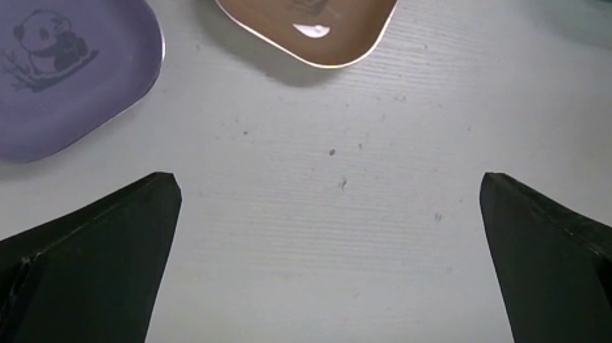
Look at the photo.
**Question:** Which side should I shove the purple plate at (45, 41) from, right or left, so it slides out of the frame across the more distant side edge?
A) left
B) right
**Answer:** A

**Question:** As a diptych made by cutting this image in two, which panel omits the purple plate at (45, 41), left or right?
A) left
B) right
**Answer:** B

